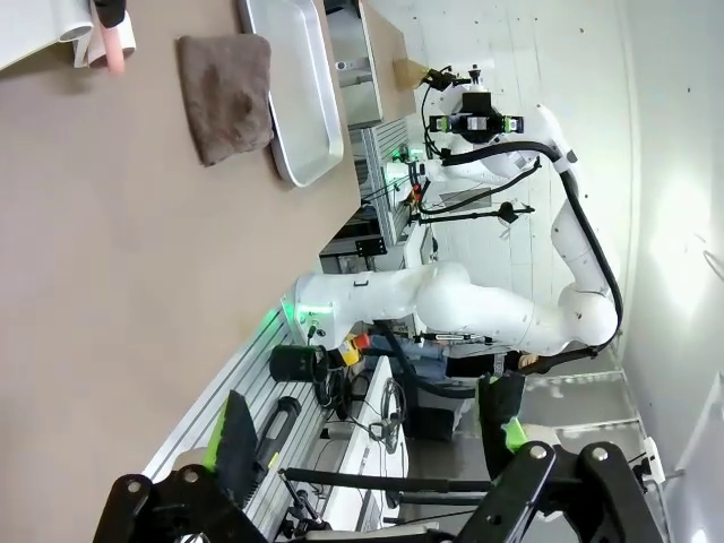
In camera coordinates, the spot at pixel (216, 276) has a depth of 46 centimetres.
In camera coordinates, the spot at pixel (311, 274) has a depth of 96 centimetres.
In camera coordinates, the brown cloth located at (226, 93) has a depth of 44 centimetres.
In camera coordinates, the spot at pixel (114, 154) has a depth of 30 centimetres.
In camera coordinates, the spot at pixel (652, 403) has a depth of 298 centimetres.
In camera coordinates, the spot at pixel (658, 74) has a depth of 219 centimetres.
